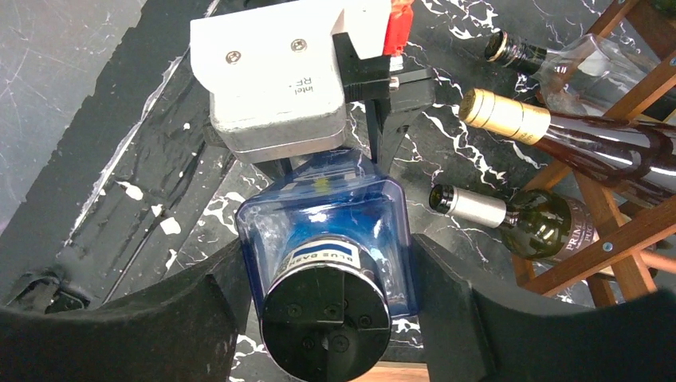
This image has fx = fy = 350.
Q1. Should the gripper head right in the camera's view if it wants to get sideways closer to the gold foil cap located at [493, 113]? Return JSON.
A1. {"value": "yes"}

Q2. If you cut the picture in two and binned the half without the gold foil cap located at [493, 113], which half, left or right, did you bin? Return JSON.
A2. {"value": "left"}

